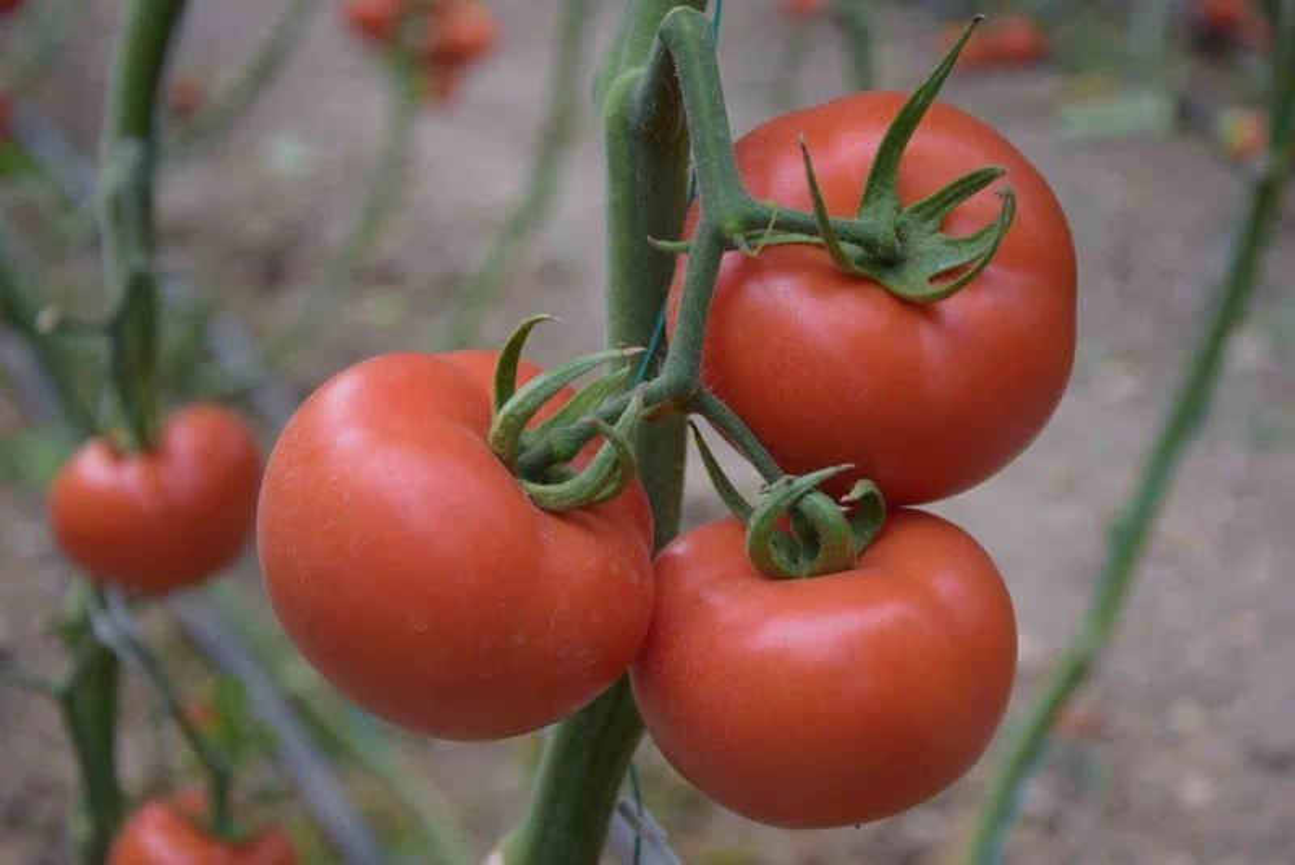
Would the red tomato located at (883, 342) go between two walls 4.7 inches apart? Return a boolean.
true
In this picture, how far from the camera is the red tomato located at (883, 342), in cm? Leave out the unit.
40.5
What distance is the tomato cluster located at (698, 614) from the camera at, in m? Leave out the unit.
0.409
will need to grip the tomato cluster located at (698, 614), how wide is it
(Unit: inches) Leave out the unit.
5.9
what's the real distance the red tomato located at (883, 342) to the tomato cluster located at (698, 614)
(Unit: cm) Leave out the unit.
6.1
